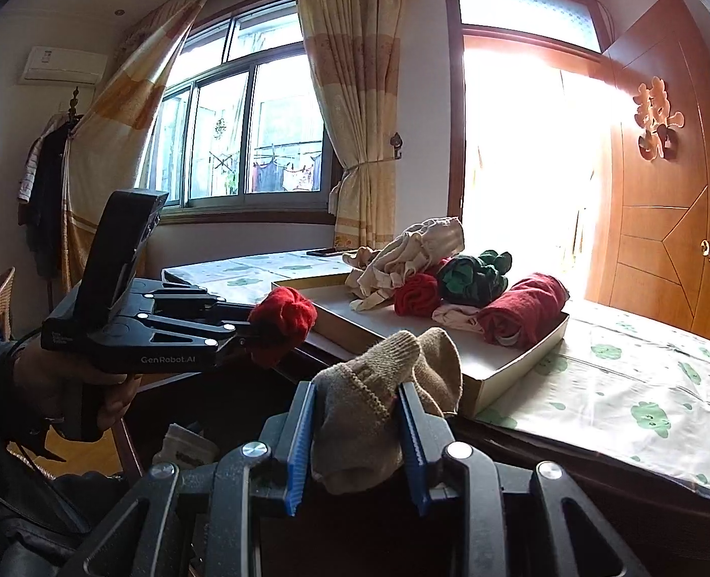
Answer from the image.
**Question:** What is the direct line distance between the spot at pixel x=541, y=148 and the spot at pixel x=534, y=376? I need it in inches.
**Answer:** about 119.4 inches

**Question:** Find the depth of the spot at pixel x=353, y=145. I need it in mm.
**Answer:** about 1293 millimeters

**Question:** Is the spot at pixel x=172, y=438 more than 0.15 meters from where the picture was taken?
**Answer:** yep

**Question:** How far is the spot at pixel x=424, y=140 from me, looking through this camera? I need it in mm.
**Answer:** about 1309 millimeters

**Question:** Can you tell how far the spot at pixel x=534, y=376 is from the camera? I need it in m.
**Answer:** about 0.225 meters

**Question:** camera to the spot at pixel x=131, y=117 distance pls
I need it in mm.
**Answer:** about 1382 millimeters

